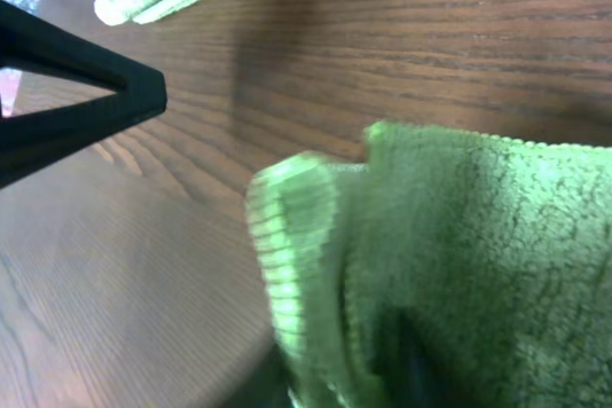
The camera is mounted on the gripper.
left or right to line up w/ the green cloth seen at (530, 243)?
right
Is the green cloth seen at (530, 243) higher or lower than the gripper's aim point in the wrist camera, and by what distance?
up: 18 mm
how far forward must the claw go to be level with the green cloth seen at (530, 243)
17 mm
